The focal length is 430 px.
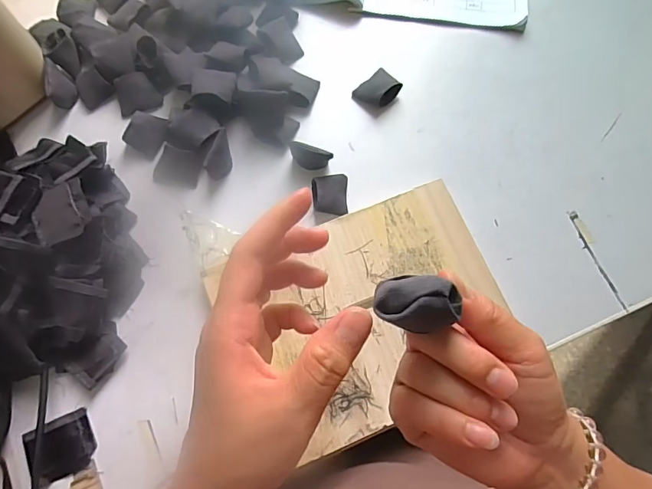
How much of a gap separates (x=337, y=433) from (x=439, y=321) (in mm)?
210

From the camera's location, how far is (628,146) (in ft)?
1.514

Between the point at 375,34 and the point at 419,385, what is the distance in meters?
0.431

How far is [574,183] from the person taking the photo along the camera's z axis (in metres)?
0.451

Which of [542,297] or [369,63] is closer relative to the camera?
[542,297]

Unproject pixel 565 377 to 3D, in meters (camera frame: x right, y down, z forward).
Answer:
(0.629, 0.350, 1.131)

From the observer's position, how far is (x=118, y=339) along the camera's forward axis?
0.393m

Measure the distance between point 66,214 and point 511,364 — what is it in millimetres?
369

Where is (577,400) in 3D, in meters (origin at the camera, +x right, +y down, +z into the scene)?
(0.654, 0.405, 1.117)

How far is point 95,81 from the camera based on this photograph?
0.451m

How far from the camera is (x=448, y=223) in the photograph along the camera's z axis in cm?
41.2

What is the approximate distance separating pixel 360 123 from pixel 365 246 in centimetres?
14.5

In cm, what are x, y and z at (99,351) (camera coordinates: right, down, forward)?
(-20.1, 9.5, 38.6)

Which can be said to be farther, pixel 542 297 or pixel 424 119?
pixel 424 119

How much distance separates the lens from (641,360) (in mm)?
1135

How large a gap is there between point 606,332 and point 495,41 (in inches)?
37.36

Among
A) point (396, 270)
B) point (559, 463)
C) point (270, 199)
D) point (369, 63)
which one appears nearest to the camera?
point (559, 463)

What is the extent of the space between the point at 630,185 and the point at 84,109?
582 mm

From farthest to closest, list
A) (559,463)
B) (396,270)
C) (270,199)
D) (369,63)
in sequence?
(369,63) → (270,199) → (396,270) → (559,463)

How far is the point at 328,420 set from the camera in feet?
1.198

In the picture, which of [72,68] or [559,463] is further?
[72,68]

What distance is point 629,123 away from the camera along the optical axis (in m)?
0.467

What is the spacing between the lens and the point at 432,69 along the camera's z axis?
484 mm
